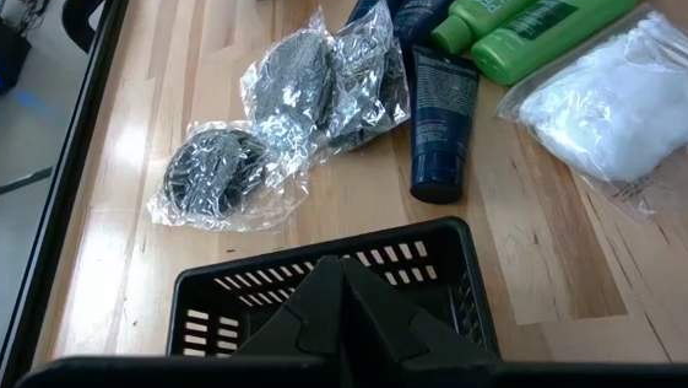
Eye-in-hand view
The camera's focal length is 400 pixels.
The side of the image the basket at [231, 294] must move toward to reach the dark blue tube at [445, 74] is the right.
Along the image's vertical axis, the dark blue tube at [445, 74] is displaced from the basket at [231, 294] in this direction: up.
